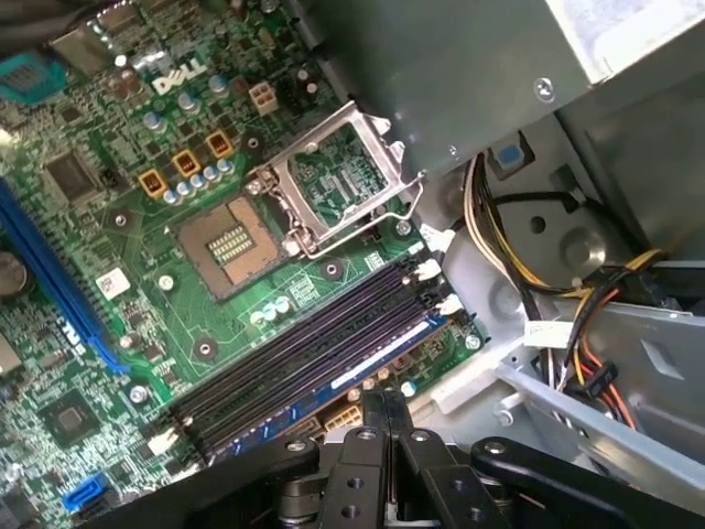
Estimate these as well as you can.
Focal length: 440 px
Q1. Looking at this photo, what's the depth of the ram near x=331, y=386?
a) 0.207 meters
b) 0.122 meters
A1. a

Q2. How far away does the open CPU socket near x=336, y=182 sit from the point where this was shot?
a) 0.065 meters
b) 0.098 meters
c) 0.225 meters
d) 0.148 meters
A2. c

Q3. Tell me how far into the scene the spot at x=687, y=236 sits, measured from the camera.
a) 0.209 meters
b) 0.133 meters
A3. a

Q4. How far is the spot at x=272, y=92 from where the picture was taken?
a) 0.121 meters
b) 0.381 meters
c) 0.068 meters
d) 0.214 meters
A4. d

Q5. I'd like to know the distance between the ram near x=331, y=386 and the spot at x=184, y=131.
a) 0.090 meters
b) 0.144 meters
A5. b

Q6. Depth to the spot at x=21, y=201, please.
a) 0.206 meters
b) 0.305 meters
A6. a

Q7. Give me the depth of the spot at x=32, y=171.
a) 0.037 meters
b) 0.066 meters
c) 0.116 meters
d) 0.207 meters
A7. d

